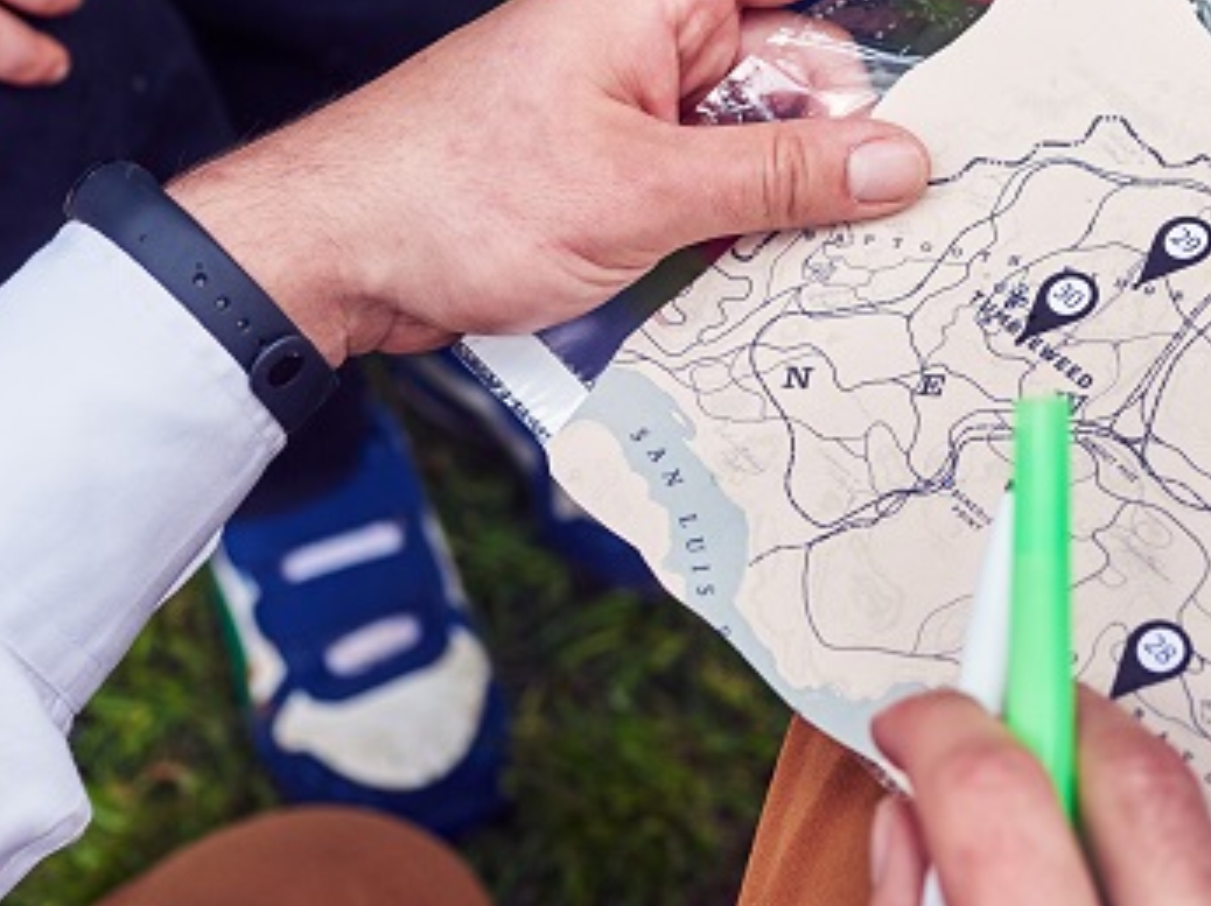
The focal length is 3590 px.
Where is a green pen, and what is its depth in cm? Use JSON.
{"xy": [1044, 589], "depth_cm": 73.0}
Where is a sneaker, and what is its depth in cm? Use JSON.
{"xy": [365, 648], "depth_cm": 120.6}
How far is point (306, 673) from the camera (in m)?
1.213
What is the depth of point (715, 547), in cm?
84.3
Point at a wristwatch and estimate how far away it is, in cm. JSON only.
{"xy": [208, 288], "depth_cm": 88.3}
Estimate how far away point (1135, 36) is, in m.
0.887
